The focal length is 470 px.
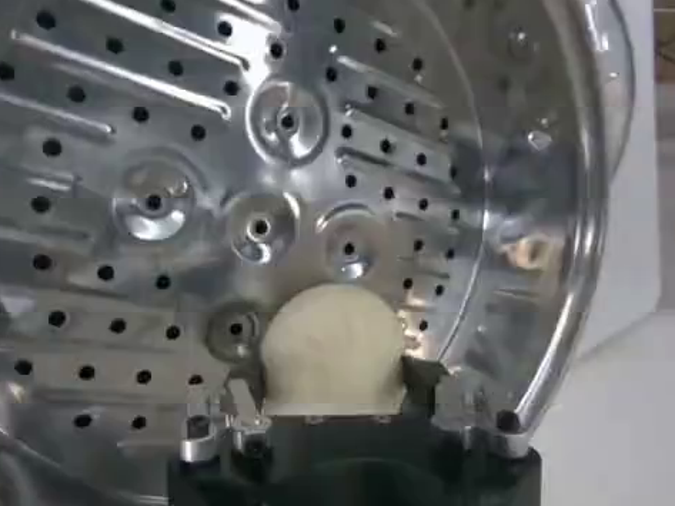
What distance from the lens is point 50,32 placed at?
0.170 metres

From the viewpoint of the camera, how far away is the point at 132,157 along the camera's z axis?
192mm

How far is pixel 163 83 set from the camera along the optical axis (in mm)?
193

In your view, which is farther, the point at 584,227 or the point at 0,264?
the point at 584,227

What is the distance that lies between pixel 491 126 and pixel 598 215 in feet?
0.253

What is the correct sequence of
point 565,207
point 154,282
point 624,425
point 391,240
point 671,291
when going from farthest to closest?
point 671,291 > point 624,425 > point 391,240 > point 565,207 > point 154,282

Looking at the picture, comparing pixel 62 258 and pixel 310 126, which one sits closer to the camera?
pixel 62 258

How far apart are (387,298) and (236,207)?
0.331 feet

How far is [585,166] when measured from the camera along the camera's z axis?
0.717 ft

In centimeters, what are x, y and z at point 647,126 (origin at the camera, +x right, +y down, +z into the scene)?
(37.6, -15.4, 58.2)

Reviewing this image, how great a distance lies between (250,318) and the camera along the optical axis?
0.229 m

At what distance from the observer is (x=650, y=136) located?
0.586 m

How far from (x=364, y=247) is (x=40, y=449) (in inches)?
7.01

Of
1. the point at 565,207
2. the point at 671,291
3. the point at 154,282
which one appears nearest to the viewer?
the point at 154,282

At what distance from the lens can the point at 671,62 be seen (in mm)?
1195

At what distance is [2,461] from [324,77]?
0.218 meters

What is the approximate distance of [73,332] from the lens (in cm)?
19.2

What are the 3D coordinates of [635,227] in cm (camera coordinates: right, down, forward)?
(37.4, -3.2, 59.9)

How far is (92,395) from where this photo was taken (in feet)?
0.651

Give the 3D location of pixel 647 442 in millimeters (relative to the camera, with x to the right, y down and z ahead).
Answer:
(305, 187, 465)

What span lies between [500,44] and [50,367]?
253mm

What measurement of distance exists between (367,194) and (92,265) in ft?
0.449

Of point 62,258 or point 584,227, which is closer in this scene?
point 62,258
